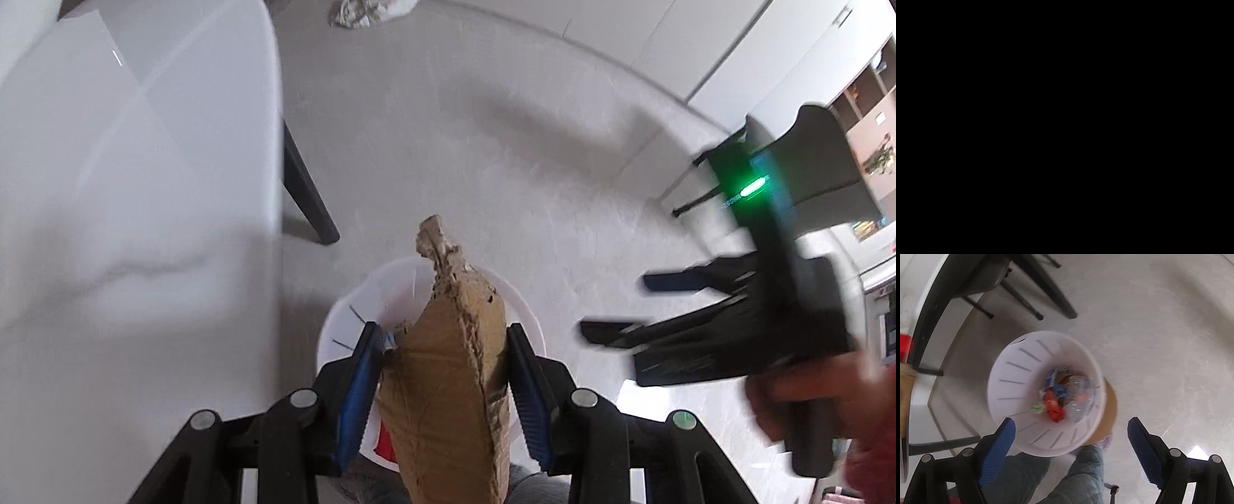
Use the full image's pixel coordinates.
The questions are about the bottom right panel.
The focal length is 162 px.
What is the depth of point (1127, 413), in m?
0.736
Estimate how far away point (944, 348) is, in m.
1.084
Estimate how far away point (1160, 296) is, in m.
0.728
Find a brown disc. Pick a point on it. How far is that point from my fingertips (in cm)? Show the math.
Where the fingertips would meet: at (1071, 421), depth ~ 12.9 cm
Brown disc: at (1111, 411), depth ~ 50.6 cm
Forward = object depth - fingertip depth = 50.6 - 12.9 = 37.7 cm
Right of the fingertips ~ 13.0 cm
Down from the fingertips ~ 7.6 cm
Total distance = sqrt(forward**2 + right**2 + down**2) = sqrt(37.7**2 + 13.0**2 + 7.6**2) = 40.6 cm
